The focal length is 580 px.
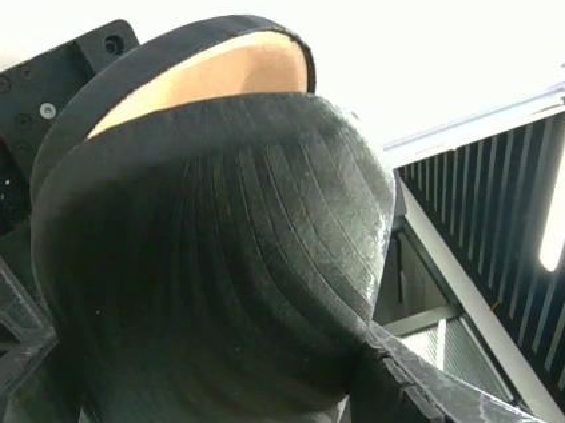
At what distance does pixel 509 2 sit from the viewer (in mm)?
830

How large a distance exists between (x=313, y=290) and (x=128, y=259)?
3.3 cm

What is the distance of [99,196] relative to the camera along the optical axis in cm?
9.0

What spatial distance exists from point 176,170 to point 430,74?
83.9 centimetres

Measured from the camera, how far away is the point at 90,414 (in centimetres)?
12.0

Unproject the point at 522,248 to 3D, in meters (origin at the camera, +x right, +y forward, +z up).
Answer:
(1.355, 3.423, -0.220)

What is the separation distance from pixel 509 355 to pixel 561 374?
40.5 centimetres

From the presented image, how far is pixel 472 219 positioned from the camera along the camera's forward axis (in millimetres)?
3909

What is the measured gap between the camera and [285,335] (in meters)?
0.11

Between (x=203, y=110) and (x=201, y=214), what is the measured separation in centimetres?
1.6

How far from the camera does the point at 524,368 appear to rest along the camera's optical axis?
3715mm

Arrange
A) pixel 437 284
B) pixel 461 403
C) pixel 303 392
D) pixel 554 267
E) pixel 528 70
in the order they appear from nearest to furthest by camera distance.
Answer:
pixel 461 403
pixel 303 392
pixel 528 70
pixel 554 267
pixel 437 284

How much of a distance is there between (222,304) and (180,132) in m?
0.03

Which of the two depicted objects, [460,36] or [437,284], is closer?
[460,36]

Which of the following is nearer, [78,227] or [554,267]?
[78,227]

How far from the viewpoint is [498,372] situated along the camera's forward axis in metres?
3.87

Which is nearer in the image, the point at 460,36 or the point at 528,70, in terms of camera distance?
the point at 460,36

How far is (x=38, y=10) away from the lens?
0.65m

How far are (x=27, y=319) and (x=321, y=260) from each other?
0.10 metres

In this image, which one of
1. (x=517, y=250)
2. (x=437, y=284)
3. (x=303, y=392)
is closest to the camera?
(x=303, y=392)

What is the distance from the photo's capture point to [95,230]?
3.63 inches

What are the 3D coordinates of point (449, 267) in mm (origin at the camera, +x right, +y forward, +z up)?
(1181, 4254, -409)

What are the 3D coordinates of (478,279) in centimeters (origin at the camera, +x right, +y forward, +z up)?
(132.5, 406.1, -47.2)
